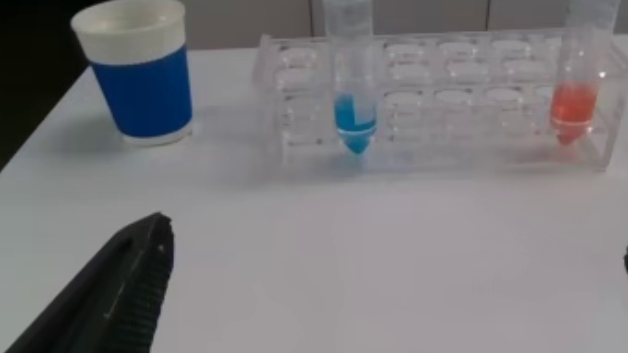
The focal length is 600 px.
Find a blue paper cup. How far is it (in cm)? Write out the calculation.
Location: (143, 37)
Opposite edges: (95, 74), (187, 67)
Apparent size = sqrt((187 - 95)^2 + (74 - 67)^2) = 92 px
Actual size: about 6.5 cm
Depth = focal length * actual size / apparent size = 600 * 6.5 / 92 = 42.4 cm
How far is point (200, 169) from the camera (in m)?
0.44
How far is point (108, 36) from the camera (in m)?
0.40
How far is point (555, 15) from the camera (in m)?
1.22
